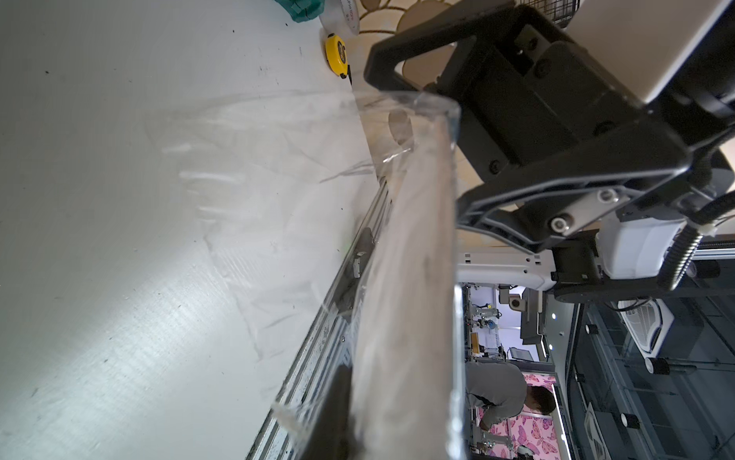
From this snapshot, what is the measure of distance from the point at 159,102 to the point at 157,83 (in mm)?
14

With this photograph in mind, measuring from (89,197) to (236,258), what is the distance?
0.401 ft

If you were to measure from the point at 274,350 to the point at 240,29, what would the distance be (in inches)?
14.10

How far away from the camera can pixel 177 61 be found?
0.237 m

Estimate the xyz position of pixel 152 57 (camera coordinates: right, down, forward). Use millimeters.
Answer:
(-178, -134, 218)

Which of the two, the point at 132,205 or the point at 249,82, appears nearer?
the point at 132,205

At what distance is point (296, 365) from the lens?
347 mm

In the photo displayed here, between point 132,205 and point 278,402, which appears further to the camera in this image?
point 278,402

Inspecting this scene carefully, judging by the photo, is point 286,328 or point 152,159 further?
point 286,328

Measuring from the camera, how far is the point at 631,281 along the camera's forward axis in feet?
1.111

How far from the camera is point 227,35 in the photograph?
28.9 centimetres

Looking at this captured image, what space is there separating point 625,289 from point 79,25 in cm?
60.1

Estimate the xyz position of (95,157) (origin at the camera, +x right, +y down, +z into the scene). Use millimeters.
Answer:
(-187, -46, 180)

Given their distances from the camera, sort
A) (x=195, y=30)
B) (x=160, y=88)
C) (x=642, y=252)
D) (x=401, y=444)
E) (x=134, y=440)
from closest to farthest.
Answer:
(x=401, y=444)
(x=134, y=440)
(x=160, y=88)
(x=195, y=30)
(x=642, y=252)

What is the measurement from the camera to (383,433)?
0.061 metres

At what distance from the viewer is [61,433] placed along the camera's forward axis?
0.157 m

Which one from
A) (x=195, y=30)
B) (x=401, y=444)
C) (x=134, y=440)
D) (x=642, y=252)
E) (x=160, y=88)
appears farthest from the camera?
(x=642, y=252)

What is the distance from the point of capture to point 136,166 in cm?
20.2

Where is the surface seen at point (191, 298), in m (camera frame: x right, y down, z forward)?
(-0.156, 0.057, 0.232)

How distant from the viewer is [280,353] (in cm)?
32.4

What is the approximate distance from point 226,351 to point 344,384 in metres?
0.232

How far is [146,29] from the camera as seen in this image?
0.707 feet

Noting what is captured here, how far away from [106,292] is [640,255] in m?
0.502
